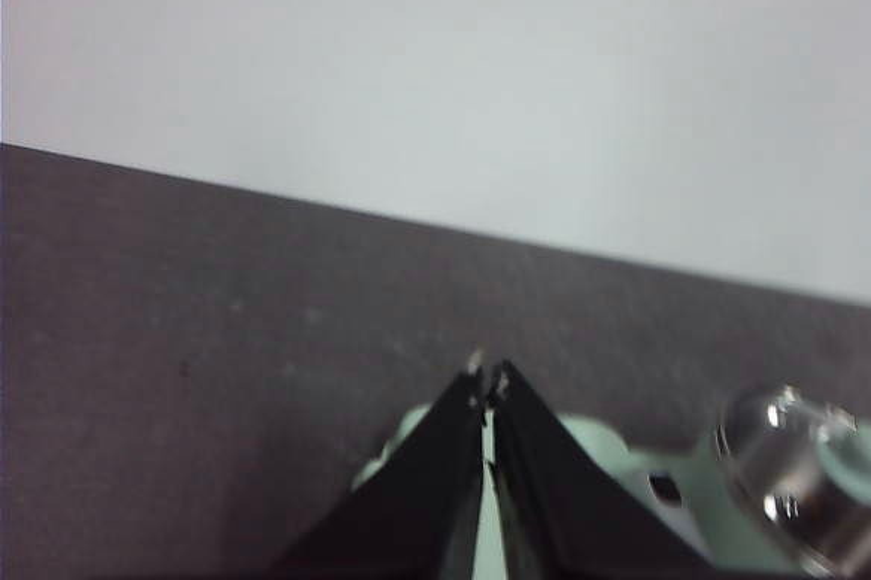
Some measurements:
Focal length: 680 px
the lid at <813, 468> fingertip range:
40.7 cm
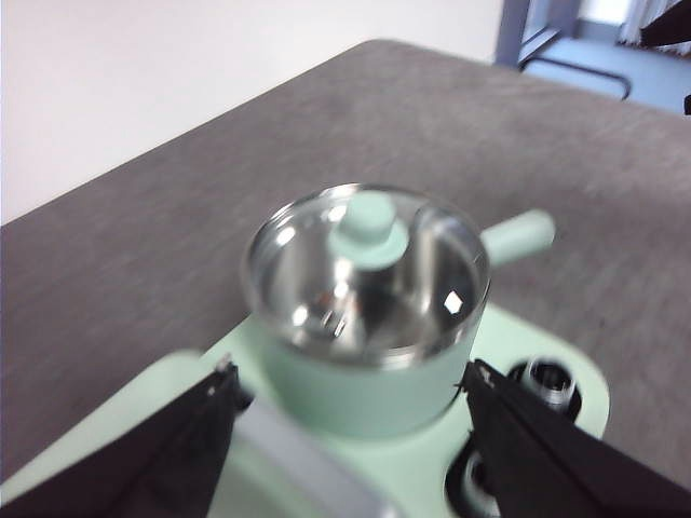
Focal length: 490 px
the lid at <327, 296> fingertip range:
21.1 cm
